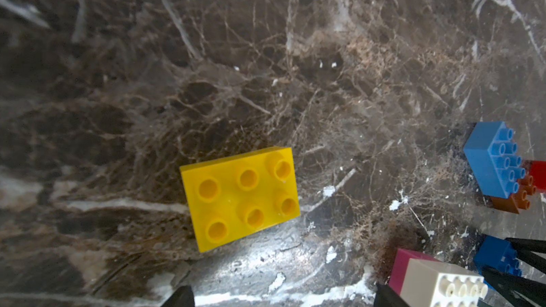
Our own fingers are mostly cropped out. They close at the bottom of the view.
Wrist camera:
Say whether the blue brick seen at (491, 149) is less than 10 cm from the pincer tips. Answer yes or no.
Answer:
No
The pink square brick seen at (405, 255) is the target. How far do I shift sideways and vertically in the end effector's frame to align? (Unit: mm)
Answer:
88 mm to the right; 37 mm down
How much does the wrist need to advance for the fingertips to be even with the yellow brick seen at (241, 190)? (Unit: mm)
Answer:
19 mm
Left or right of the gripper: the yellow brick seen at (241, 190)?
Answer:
Left
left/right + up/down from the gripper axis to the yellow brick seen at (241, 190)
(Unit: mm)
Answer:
17 mm to the left; 38 mm up
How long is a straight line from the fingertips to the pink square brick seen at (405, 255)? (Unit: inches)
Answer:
4 in
